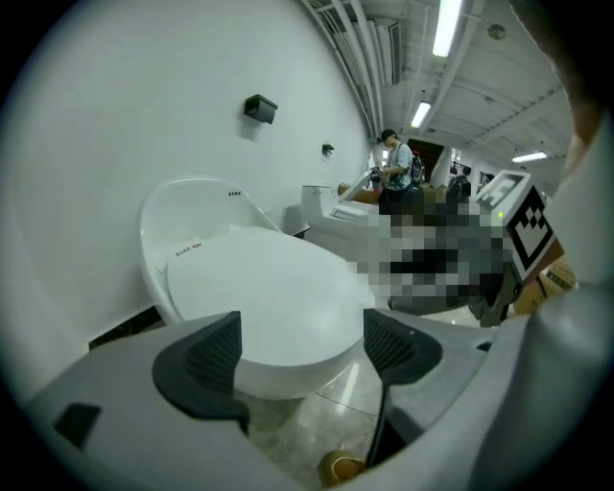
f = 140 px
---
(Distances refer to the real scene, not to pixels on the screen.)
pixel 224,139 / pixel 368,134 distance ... 501 centimetres
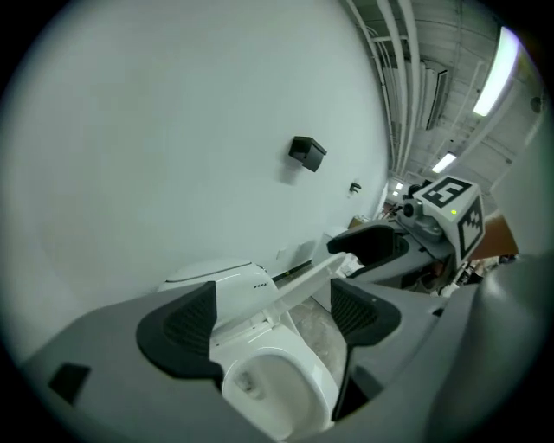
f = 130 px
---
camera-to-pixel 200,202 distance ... 45 centimetres
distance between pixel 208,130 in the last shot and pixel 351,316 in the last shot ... 52 centimetres
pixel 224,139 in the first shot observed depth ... 60 centimetres
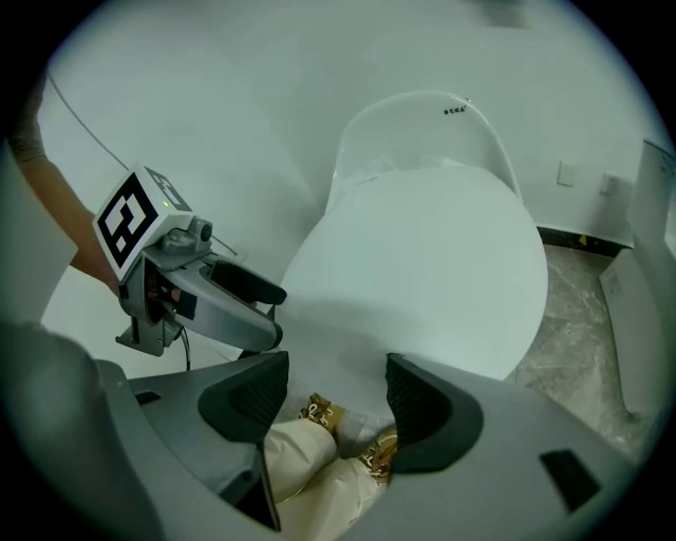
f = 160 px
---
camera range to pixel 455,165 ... 28 centimetres
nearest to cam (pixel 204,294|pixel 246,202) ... pixel 204,294
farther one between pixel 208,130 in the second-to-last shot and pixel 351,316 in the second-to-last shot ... pixel 208,130 in the second-to-last shot
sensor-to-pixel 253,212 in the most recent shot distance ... 71 centimetres
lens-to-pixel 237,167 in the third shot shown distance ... 60 centimetres
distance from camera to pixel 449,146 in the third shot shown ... 26 centimetres
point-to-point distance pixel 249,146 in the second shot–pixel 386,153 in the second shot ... 348 centimetres
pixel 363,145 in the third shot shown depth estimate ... 35 centimetres
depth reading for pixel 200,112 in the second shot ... 30 centimetres
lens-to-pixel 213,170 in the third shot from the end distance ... 61 centimetres
